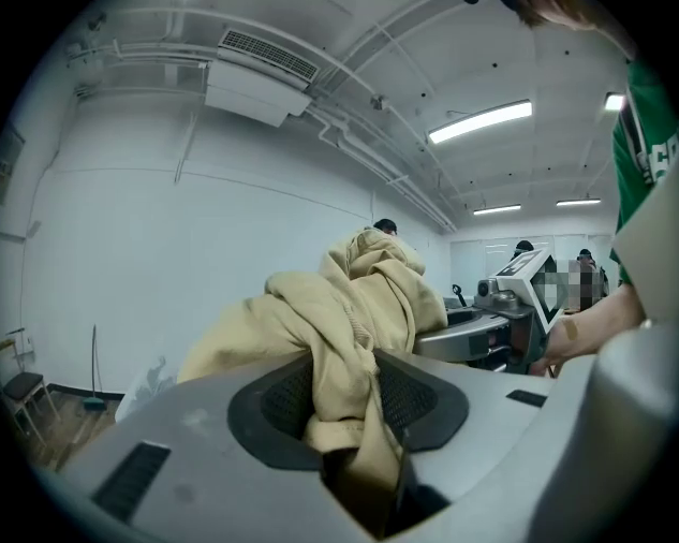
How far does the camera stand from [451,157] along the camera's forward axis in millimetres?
2485

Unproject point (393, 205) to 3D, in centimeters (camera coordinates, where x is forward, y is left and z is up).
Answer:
(302.6, -107.5, 132.9)

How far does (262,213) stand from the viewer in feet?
5.000

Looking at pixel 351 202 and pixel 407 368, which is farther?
pixel 351 202

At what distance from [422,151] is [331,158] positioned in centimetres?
196.4

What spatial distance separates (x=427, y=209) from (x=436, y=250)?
1.826 metres

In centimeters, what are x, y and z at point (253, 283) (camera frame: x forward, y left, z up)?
(149.3, 84.7, -12.3)

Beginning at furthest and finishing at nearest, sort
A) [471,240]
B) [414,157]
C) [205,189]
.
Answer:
1. [471,240]
2. [414,157]
3. [205,189]

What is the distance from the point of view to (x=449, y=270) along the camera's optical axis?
15.466 ft

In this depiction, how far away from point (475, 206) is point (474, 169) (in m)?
1.619

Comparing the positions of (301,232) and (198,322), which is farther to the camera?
(301,232)

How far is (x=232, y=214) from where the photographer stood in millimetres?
1340

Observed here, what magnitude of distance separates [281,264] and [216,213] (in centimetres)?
82.2

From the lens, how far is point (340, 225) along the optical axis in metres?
2.185

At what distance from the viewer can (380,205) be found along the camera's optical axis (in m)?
2.763

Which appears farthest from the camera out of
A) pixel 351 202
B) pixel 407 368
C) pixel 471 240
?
pixel 471 240

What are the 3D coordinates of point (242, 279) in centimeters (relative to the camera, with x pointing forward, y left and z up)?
(142.6, 92.7, -7.8)

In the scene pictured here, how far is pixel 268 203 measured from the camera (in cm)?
156.1

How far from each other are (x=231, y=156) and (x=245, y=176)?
28.0cm

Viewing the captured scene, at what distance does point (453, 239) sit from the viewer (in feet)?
15.224

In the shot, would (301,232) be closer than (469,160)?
Yes

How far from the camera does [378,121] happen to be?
189.6 centimetres

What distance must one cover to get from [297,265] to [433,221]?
466.6cm
